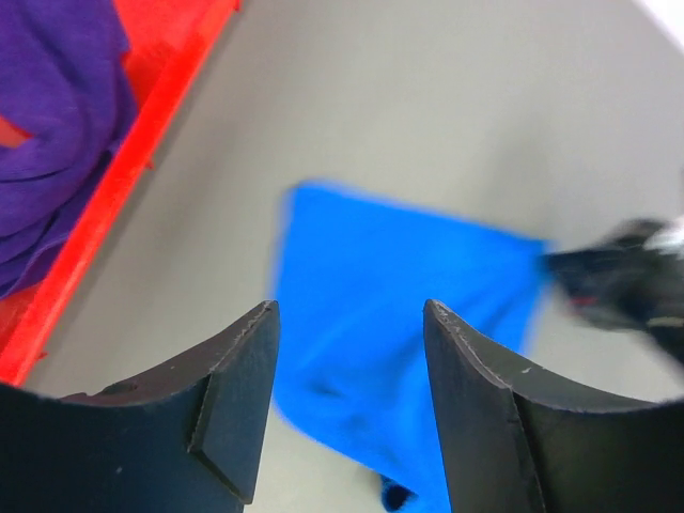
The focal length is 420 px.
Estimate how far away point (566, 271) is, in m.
0.389
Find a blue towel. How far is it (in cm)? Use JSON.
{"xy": [364, 261], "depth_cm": 36.8}
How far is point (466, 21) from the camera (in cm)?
42.0
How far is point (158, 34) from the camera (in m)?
0.312
